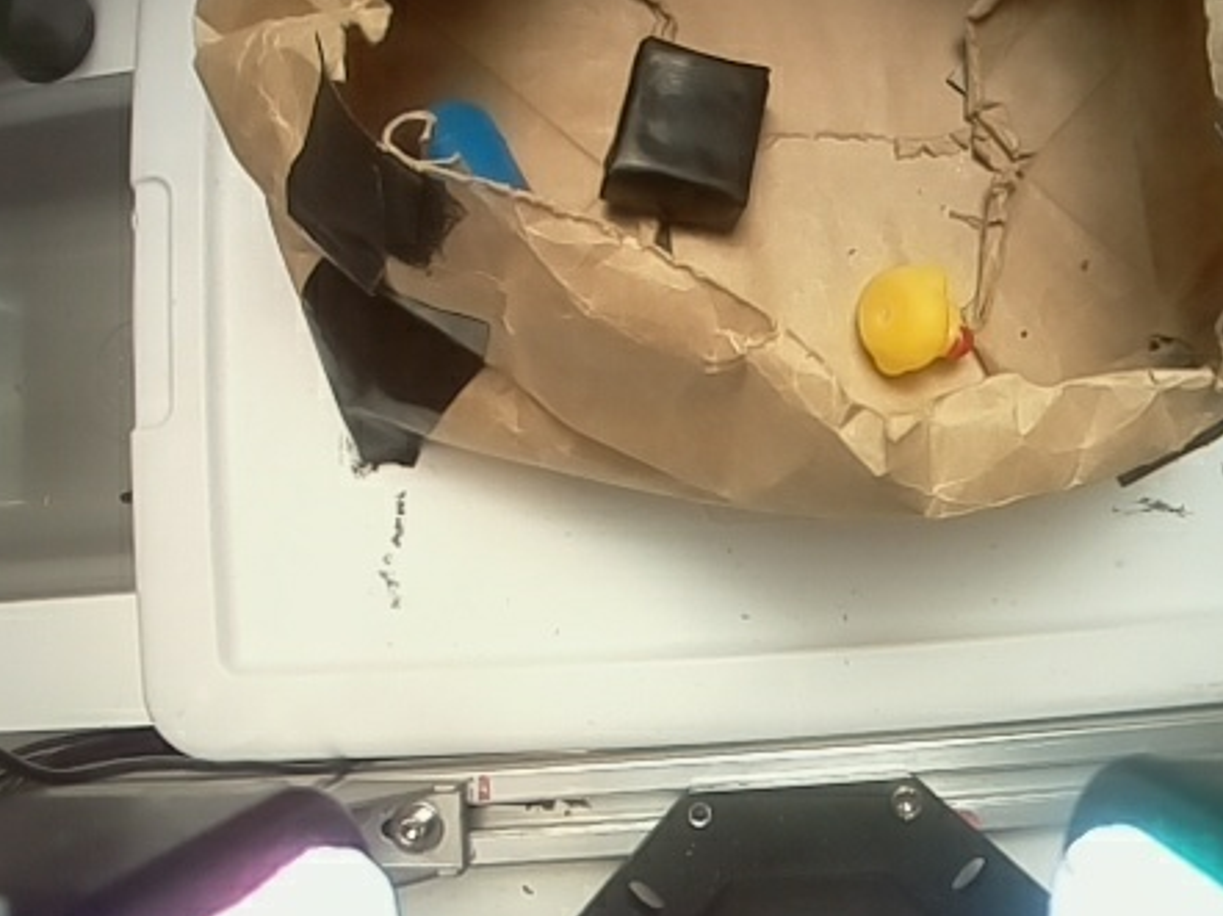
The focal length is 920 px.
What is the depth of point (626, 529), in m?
0.303
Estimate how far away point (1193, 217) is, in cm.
28.5
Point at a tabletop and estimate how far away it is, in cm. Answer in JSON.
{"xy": [684, 621], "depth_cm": 30.1}
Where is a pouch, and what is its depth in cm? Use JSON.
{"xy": [687, 125], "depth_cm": 28.0}
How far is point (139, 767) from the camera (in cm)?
30.5
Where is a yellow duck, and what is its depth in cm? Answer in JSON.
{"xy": [906, 322], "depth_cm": 28.4}
